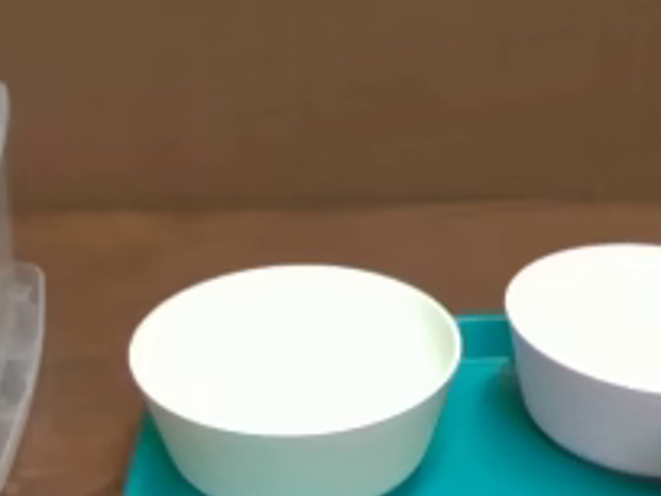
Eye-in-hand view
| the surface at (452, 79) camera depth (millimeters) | 605 |
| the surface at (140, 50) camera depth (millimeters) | 596 |
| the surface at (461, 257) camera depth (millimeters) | 555 |
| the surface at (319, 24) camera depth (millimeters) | 592 |
